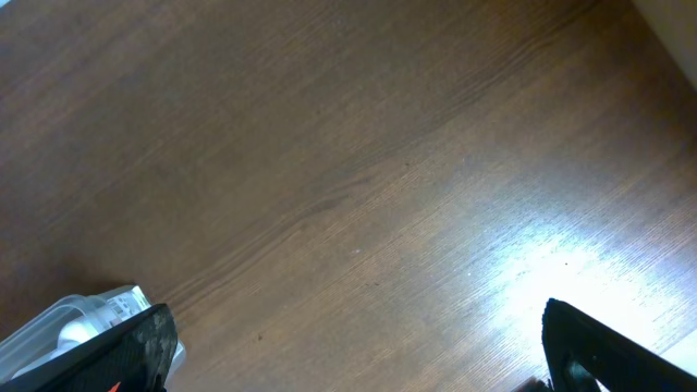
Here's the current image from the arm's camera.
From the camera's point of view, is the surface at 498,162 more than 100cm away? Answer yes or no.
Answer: no
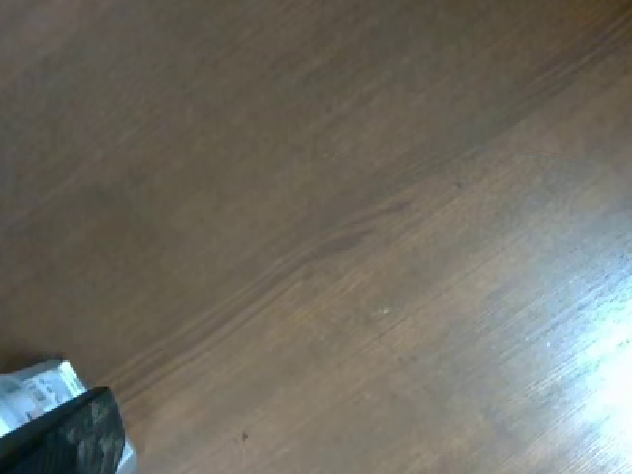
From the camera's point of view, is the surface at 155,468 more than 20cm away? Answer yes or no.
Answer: yes
